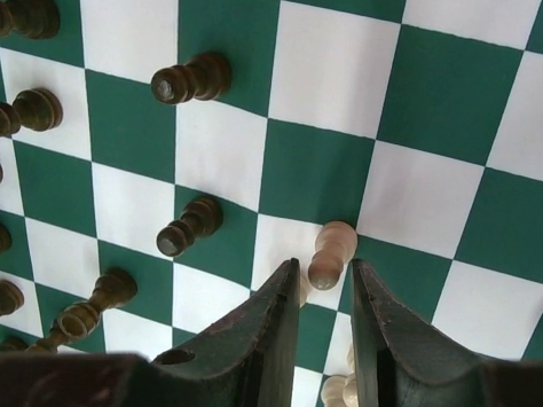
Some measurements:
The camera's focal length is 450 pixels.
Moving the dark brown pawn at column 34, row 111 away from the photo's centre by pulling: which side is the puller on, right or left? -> left
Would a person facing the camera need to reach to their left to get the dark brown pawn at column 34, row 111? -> no
